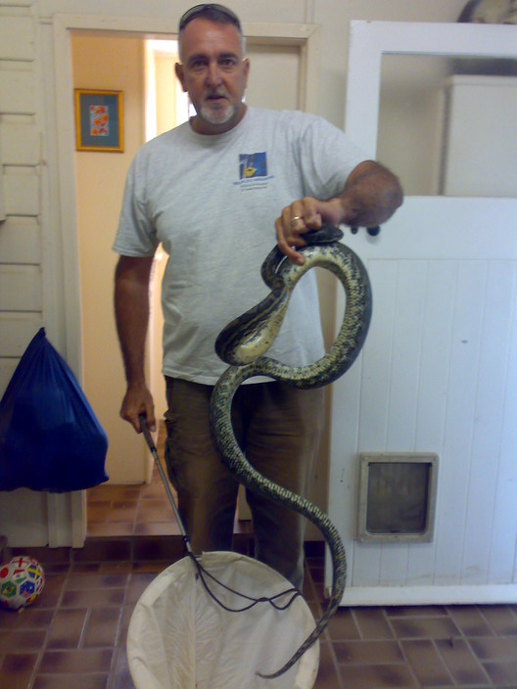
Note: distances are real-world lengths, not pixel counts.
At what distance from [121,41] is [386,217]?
7.13 feet

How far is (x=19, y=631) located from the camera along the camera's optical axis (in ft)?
6.93

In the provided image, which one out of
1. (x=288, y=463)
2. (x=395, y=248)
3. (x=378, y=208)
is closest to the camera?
(x=378, y=208)

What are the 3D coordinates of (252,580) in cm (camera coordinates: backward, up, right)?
(-147, -56, -2)

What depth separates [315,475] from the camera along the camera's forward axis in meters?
2.47

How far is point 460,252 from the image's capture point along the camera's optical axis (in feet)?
6.91

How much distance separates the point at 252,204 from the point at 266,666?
109 cm

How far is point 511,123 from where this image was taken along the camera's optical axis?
2145 mm

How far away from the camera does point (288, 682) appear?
53.9 inches

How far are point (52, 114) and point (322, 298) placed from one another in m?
1.18

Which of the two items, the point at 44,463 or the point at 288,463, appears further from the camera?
the point at 44,463

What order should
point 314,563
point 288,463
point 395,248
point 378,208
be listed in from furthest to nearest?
1. point 314,563
2. point 395,248
3. point 288,463
4. point 378,208

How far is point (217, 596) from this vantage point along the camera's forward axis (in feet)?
5.03

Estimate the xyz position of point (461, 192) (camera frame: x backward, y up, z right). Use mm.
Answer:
(-2164, 533, 711)

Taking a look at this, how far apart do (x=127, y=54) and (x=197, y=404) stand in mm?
2017

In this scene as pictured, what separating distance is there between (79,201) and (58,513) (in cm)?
147

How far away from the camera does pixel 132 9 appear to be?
2137 mm

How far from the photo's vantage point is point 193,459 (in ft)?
5.25

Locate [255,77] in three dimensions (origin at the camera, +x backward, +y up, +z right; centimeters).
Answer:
(-224, 97, -1)

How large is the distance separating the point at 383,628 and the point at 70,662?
106 centimetres

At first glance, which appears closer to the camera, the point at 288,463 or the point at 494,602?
the point at 288,463

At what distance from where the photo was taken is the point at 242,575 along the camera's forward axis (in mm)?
1485

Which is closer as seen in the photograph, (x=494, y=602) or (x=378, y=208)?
(x=378, y=208)
